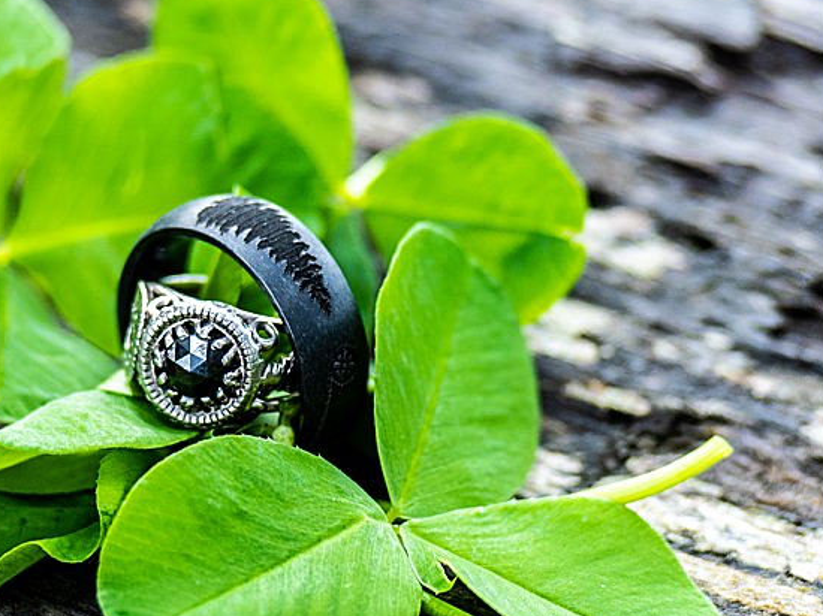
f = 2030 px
<question>Hey, how wide's the ring setting? (Unit: inches)</question>
<answer>0.4 inches.</answer>
<question>How wide must the gripper open to fit around the pair of rings? (Unit: inches)</question>
<answer>0.9 inches.</answer>
<question>How wide is the black ring at (288, 292) from the gripper's point of view? (Unit: inches)</question>
<answer>0.9 inches.</answer>
<question>Along the viewing direction, how far away is the black ring at (288, 292)? (Unit: inches)</question>
<answer>6.5 inches.</answer>
